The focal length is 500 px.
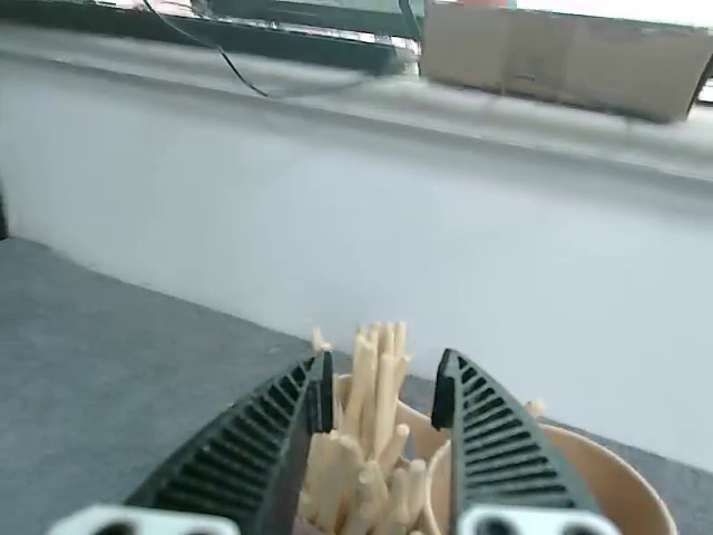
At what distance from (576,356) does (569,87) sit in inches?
8.55

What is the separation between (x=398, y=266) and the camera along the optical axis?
17.78 inches

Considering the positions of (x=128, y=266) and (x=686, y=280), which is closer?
(x=686, y=280)

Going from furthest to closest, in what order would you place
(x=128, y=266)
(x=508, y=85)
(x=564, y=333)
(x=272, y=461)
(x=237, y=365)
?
1. (x=128, y=266)
2. (x=237, y=365)
3. (x=564, y=333)
4. (x=508, y=85)
5. (x=272, y=461)

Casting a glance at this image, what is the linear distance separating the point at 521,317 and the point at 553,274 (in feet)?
0.155

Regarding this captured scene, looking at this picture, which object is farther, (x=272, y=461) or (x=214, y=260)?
(x=214, y=260)

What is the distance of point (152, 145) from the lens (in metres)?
0.504

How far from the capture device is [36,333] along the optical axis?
48.5 centimetres

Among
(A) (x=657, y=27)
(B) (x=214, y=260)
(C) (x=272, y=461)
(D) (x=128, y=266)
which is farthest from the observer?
(D) (x=128, y=266)

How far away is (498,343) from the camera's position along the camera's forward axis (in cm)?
44.3

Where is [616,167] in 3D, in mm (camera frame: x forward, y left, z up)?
(350, -171, 70)

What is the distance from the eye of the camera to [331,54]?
14.92 inches

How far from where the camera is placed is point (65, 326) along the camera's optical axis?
0.502 m

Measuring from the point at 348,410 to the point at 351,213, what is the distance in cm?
24.7

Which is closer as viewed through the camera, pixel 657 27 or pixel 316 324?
pixel 657 27

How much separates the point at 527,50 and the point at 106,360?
0.432 meters

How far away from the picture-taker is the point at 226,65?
406 millimetres

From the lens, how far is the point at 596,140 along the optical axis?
0.327m

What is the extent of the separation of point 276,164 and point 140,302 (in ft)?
0.762

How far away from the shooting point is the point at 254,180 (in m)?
0.474

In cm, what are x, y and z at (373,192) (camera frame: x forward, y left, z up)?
(43.1, -0.3, 6.5)

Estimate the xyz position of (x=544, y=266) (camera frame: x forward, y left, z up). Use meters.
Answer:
(0.400, -0.139, 0.001)

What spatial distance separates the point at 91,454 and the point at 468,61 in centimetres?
38.7
